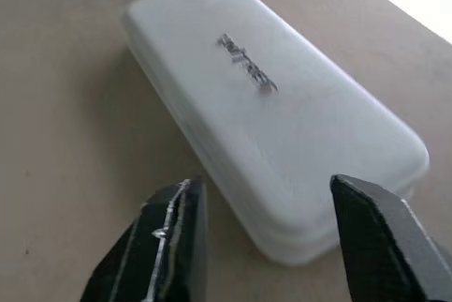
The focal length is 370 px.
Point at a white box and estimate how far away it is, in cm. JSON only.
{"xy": [272, 107], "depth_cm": 16.9}
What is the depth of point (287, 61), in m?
0.191
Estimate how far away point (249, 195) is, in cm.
14.4
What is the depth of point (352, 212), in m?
0.083
